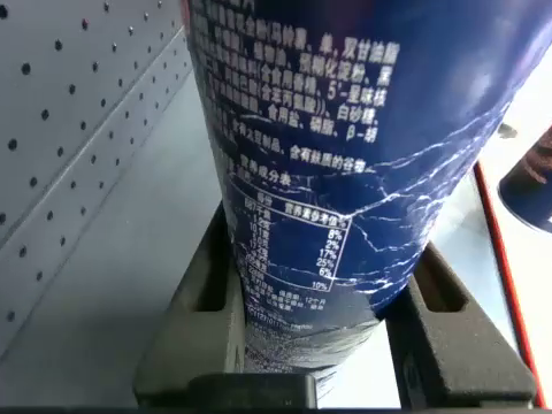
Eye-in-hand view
In this picture, how far from the camera is the spot at 254,291?
Options: 0.087 m | 0.050 m
Answer: 0.087 m
For the spot at 74,377 and the spot at 342,292, how much farther from the camera is the first?
Options: 0.198 m | 0.113 m
Answer: 0.113 m
How do the spot at 4,277 and the spot at 404,350 compare, which is closer to the camera?
Options: the spot at 404,350 | the spot at 4,277
Answer: the spot at 404,350
